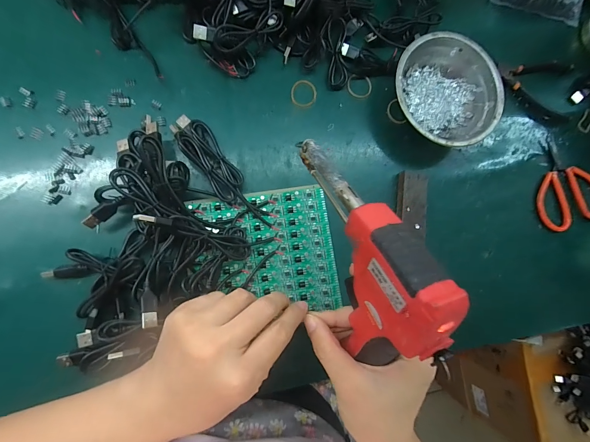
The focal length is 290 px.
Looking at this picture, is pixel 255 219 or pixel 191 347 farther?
pixel 255 219

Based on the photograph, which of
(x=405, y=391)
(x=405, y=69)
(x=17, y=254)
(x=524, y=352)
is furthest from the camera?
(x=524, y=352)

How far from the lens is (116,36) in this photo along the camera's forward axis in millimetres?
297

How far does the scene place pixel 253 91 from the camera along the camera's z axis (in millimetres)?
329

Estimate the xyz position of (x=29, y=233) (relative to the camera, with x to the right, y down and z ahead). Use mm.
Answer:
(-251, 11, 279)

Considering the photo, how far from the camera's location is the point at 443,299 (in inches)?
5.82

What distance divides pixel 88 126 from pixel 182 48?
5.01 inches

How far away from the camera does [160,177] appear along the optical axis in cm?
26.6

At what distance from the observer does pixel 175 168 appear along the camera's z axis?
0.301m

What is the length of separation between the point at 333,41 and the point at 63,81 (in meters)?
0.287

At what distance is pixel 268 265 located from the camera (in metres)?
0.312

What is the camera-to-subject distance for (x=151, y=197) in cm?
26.1

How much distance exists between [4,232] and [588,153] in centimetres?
68.1

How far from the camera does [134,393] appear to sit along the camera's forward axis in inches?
7.81

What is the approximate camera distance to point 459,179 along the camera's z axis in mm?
358

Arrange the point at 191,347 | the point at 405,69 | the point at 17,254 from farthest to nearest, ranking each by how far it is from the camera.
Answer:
the point at 405,69 > the point at 17,254 > the point at 191,347

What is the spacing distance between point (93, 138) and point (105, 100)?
41mm

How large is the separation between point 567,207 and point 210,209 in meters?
0.429

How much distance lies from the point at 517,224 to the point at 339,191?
11.27 inches

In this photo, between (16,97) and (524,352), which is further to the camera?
(524,352)

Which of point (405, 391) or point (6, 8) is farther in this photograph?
point (6, 8)

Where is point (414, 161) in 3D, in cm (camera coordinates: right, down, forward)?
(14.4, -7.1, 35.4)

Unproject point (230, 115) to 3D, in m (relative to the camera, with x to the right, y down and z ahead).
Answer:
(-0.071, -0.115, 0.321)
